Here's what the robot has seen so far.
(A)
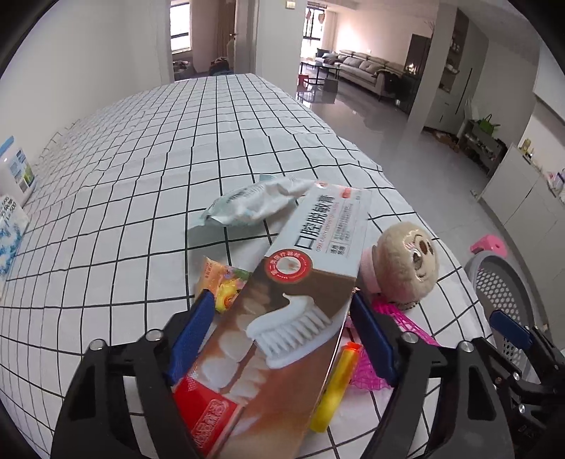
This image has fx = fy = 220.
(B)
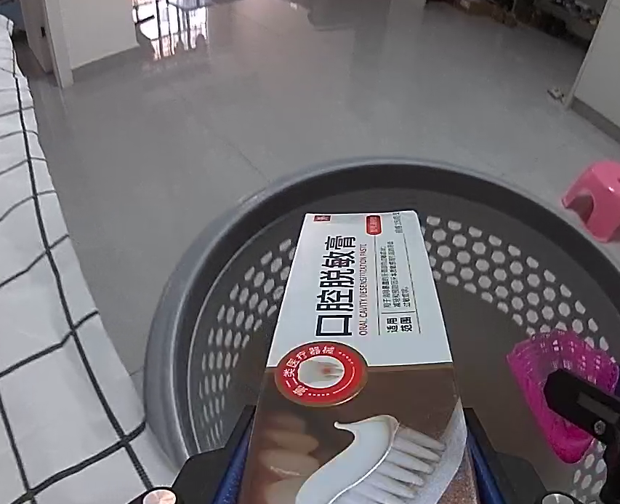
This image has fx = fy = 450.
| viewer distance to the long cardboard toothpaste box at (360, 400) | 10.3 centimetres |
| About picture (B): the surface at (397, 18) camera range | 262.0 centimetres |
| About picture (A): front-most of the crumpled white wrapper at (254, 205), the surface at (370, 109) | The crumpled white wrapper at (254, 205) |
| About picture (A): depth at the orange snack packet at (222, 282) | 14.8 centimetres |
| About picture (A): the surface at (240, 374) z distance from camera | 7.0 centimetres |
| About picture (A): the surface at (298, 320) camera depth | 8.7 centimetres |
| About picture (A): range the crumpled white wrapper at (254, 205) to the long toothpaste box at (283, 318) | 11.3 centimetres |
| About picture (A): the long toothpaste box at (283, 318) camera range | 8.8 centimetres |
